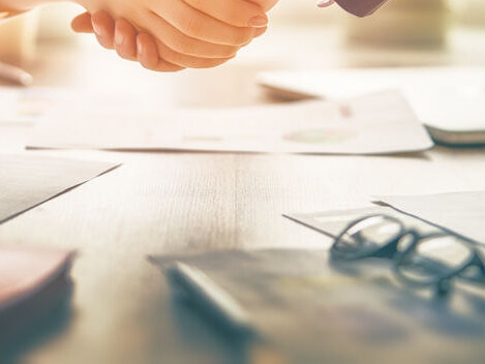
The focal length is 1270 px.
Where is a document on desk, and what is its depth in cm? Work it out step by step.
Pixel: (245, 128)
Edges: (34, 131), (422, 128)
Size in pixels = sqrt((422 - 34)**2 + (131 - 128)**2) = 388 px
True size ~ 29.7 cm
Depth = focal length * true size / size in pixels = 1270 * 29.7 / 388 = 97.2 cm
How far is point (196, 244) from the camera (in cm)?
68.8
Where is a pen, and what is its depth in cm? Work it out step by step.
Pixel: (210, 298)
Edges: (171, 265), (253, 333)
Size in pixels = sqrt((253 - 171)**2 + (333 - 265)**2) = 107 px
True size ~ 5.1 cm
Depth = focal length * true size / size in pixels = 1270 * 5.1 / 107 = 60.5 cm
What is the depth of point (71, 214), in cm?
73.4
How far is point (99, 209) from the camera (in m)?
0.746
